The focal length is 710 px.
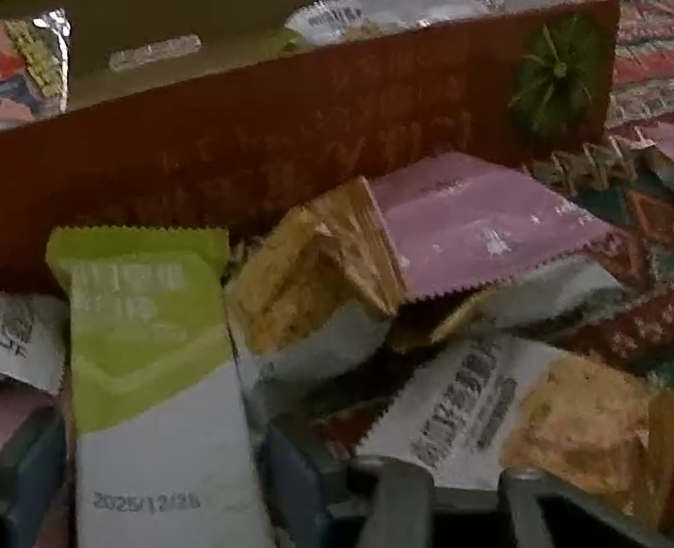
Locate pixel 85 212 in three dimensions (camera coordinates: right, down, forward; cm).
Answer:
(-8.1, -2.0, 21.8)

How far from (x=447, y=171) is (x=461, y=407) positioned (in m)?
0.079

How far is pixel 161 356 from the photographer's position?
0.174 metres

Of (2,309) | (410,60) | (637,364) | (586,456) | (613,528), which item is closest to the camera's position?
(613,528)

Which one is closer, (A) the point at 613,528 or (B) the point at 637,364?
(A) the point at 613,528

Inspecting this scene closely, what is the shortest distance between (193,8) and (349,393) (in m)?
0.312

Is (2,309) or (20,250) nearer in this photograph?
(2,309)

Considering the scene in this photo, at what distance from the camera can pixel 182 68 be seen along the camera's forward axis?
0.400 m

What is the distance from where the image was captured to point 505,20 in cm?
24.8

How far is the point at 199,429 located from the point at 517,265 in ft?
0.306

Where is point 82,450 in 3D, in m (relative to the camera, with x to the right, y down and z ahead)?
(-0.056, 0.040, 0.148)

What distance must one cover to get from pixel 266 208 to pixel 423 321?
8.9 centimetres

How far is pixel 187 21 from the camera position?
0.417 m

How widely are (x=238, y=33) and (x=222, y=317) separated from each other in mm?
300

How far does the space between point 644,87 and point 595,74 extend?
95 millimetres

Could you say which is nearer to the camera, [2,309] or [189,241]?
[2,309]

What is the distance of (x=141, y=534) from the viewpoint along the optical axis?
13.5 cm

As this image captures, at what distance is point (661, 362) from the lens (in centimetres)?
20.5

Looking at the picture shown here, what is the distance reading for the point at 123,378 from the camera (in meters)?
0.166

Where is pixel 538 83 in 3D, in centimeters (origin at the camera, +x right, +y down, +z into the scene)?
(8.5, -7.5, 27.4)

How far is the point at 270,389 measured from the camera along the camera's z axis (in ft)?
0.568

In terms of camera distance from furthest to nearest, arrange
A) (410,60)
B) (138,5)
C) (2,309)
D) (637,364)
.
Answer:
(138,5) → (410,60) → (637,364) → (2,309)

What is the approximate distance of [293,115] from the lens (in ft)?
0.760
